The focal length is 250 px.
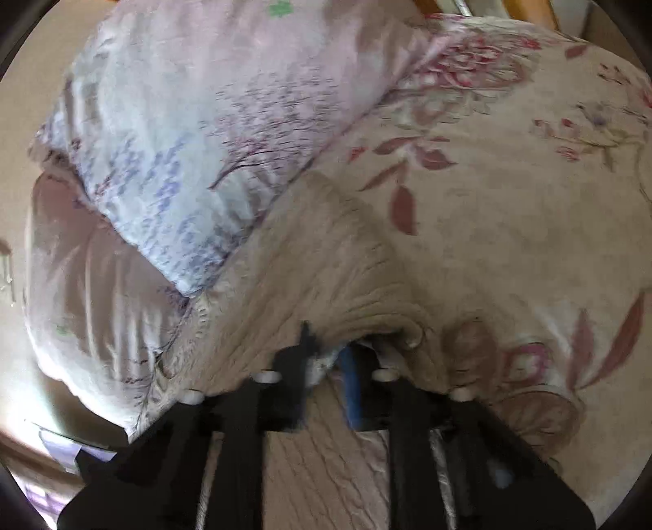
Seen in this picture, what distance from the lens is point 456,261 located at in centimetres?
11.1

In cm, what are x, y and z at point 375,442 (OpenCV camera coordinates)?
(2.4, 8.4, 9.6)

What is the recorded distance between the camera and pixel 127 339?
0.916 ft

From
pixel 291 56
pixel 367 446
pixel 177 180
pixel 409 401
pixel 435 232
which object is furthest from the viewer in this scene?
pixel 177 180

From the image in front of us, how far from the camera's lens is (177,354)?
29.4 centimetres

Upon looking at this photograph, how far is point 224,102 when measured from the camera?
164 millimetres

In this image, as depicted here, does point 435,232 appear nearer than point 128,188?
Yes

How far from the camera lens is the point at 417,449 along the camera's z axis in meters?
0.048

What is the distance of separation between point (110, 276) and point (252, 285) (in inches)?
9.32

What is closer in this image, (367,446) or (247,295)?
(367,446)

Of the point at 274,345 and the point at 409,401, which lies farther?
the point at 274,345

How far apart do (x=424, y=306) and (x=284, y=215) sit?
14.4 centimetres

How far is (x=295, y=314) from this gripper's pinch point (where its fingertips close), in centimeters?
3.3

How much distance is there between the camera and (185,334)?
294 mm

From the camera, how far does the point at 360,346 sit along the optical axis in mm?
109

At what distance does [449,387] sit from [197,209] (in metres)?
0.238

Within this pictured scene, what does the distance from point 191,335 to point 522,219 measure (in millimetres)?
340

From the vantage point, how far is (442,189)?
130 millimetres

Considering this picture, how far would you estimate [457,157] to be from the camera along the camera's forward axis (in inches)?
5.09

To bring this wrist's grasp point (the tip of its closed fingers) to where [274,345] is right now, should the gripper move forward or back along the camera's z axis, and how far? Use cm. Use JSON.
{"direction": "forward", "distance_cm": 3.1}

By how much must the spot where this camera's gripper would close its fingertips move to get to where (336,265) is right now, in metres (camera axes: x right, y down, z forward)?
(0.006, -0.036, 0.020)

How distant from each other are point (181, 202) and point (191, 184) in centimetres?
2.1

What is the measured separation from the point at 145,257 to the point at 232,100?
0.235 meters

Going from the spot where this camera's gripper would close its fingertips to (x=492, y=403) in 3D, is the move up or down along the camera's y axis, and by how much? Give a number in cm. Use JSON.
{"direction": "down", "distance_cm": 2.0}

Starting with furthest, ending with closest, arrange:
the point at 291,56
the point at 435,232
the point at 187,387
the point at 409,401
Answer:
the point at 187,387 > the point at 291,56 > the point at 435,232 > the point at 409,401

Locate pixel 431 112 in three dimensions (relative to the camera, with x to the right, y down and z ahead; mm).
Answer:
(83, -118, 157)

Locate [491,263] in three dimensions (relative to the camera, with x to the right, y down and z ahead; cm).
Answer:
(7.7, -0.1, 9.8)
